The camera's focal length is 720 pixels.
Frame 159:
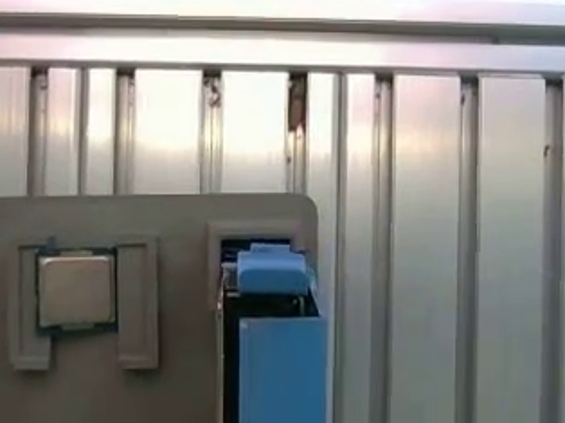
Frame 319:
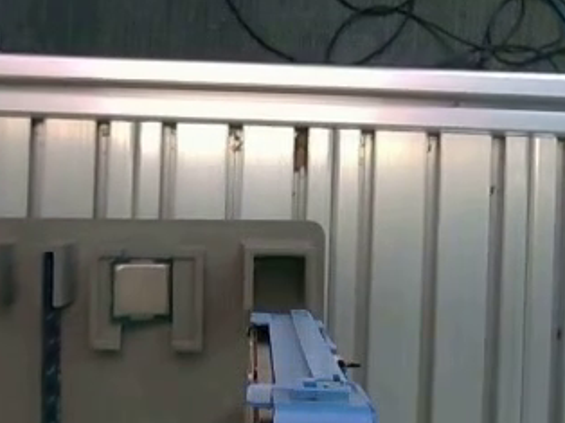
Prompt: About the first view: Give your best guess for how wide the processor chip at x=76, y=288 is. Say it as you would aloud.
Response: Three centimetres

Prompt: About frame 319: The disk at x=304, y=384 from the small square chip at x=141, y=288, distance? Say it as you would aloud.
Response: Twenty-seven centimetres

